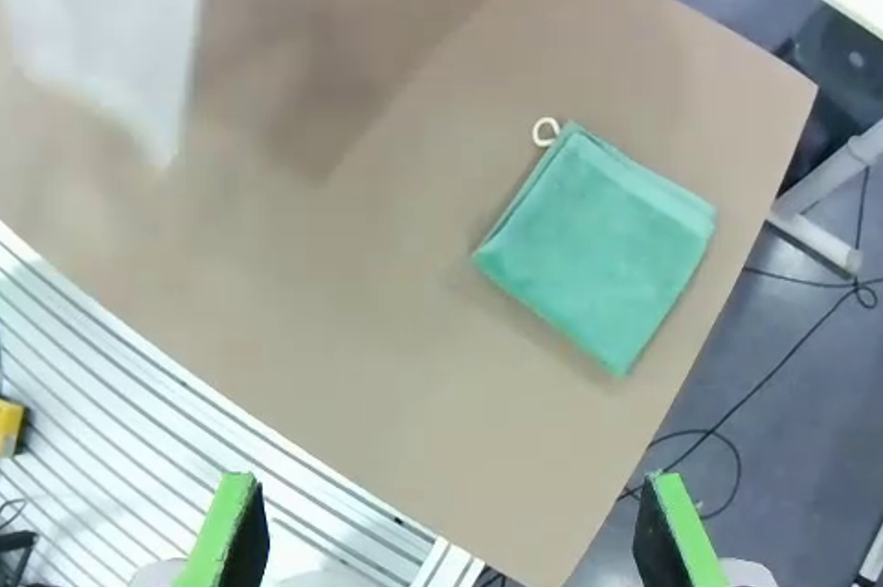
The folded mint green terry towel at pixel 597,248 sits toward which compass direction, west or east, if this photo was taken with the camera level and looking north?
Answer:
east
Taking min over x of the image's centre point and the folded mint green terry towel at pixel 597,248, which would be picked, the object or the centre?
Answer:
the centre
